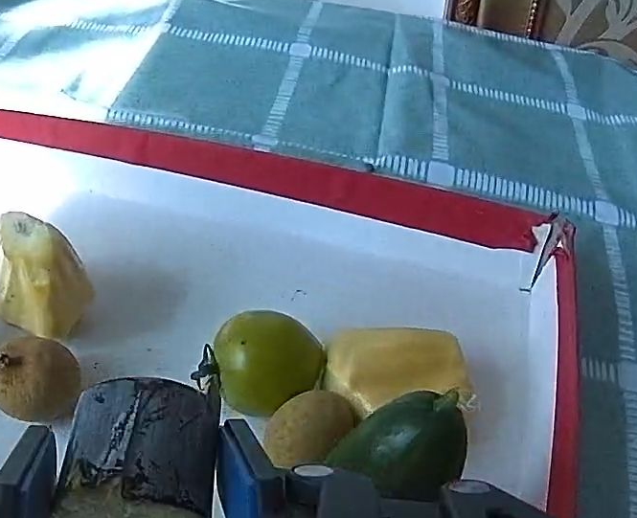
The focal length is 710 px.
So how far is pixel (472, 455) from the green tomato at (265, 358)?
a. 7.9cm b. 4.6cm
a. 7.9cm
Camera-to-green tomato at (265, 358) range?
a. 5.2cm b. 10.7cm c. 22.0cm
c. 22.0cm
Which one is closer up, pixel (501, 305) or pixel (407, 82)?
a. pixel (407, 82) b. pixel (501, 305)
b. pixel (501, 305)
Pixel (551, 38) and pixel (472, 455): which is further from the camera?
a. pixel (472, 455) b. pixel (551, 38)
b. pixel (551, 38)
